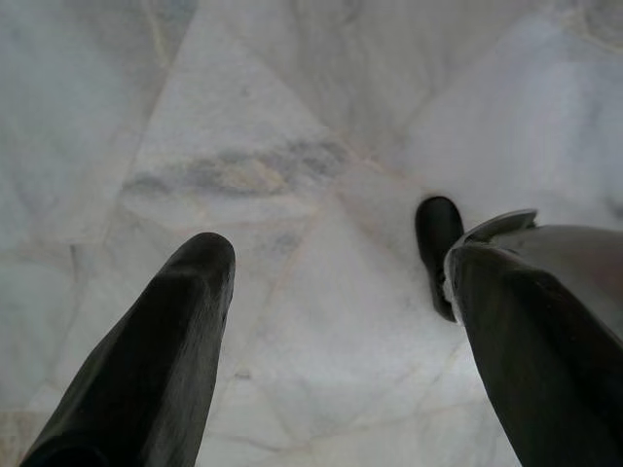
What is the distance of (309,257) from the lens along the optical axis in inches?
25.65

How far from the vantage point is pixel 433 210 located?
598 mm

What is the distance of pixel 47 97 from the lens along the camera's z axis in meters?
0.702

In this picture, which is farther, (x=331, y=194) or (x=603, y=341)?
(x=331, y=194)

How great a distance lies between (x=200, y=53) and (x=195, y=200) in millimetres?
238

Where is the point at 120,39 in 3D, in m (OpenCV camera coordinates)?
(-0.325, -0.320, 0.652)

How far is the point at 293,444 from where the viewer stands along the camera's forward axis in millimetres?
706

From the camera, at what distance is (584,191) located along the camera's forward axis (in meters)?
0.581

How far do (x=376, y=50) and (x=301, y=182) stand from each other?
9.02 inches

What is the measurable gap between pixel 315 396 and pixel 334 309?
16.2 centimetres

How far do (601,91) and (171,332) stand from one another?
69.3 centimetres

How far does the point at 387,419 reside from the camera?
672mm

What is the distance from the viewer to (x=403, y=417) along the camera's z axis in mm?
667

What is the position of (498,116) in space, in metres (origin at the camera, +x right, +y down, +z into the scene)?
(0.270, -0.172, 0.583)

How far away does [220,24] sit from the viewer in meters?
0.622

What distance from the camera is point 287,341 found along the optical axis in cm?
67.9

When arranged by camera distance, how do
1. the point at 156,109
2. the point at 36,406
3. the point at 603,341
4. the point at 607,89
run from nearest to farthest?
the point at 603,341 → the point at 607,89 → the point at 156,109 → the point at 36,406

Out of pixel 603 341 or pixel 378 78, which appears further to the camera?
pixel 378 78

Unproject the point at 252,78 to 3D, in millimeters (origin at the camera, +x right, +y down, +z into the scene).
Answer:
(-100, -244, 626)

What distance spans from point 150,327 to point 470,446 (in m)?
0.743

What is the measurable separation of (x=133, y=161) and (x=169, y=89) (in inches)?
5.35

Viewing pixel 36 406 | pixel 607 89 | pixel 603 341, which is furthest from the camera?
pixel 36 406

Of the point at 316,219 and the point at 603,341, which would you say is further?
the point at 316,219
